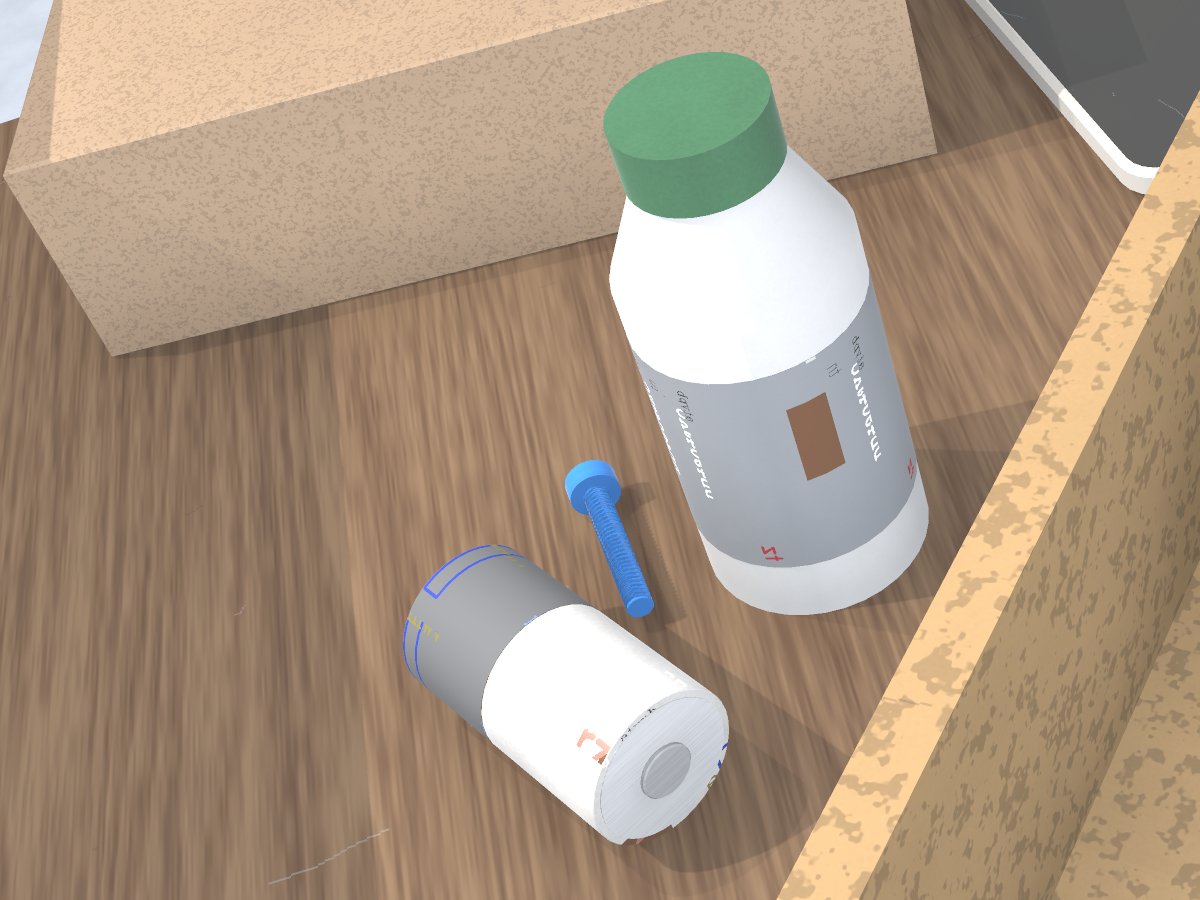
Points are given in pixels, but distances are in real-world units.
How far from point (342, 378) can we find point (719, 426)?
15.6 cm

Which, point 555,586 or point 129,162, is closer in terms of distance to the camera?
point 555,586

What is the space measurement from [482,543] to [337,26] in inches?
5.47

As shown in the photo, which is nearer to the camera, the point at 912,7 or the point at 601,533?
the point at 601,533

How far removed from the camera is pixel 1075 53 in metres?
0.509

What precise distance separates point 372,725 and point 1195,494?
17.1cm

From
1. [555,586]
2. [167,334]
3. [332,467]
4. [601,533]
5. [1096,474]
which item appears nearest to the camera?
[1096,474]

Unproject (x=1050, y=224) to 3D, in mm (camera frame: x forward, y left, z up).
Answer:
(480, -104, 52)

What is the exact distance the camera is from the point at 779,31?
19.01 inches

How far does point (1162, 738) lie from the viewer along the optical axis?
0.372m

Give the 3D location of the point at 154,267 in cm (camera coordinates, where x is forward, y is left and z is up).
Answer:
(52.5, 11.3, 4.6)

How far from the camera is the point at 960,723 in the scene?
30.3 cm

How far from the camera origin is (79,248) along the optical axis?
520 millimetres

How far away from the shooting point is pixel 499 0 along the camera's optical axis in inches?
19.49

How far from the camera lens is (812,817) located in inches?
15.14

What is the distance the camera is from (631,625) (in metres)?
0.430

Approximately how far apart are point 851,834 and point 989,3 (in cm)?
30.3

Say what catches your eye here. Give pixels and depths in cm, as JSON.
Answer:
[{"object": "battery", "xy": [566, 693], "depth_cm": 37.9}]
